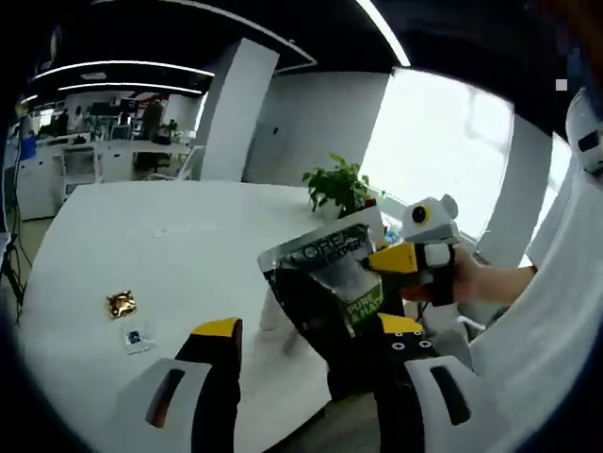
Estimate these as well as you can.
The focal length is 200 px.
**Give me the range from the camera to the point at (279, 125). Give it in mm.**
About 3227 mm from the camera.

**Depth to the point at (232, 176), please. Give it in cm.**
About 296.6 cm from the camera.

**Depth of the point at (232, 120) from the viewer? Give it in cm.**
The camera is 247.2 cm from the point at (232, 120).

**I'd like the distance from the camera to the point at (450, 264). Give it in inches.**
Approximately 7.4 in.

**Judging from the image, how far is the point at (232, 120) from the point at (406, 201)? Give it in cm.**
~262.3 cm

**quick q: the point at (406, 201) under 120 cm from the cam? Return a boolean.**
false

